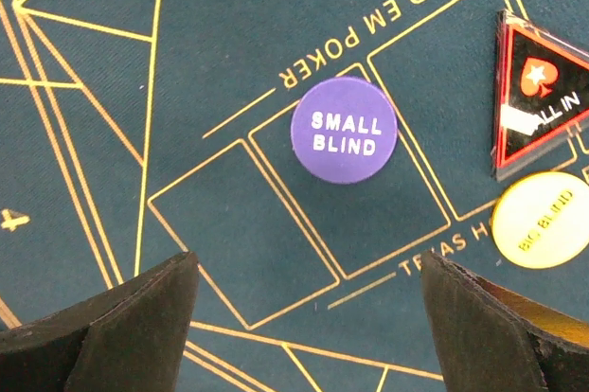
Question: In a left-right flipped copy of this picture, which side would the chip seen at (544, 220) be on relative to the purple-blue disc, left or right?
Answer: left

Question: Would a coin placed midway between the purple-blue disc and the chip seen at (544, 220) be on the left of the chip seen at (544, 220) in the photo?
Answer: yes

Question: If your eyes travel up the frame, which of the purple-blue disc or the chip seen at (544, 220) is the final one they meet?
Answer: the purple-blue disc

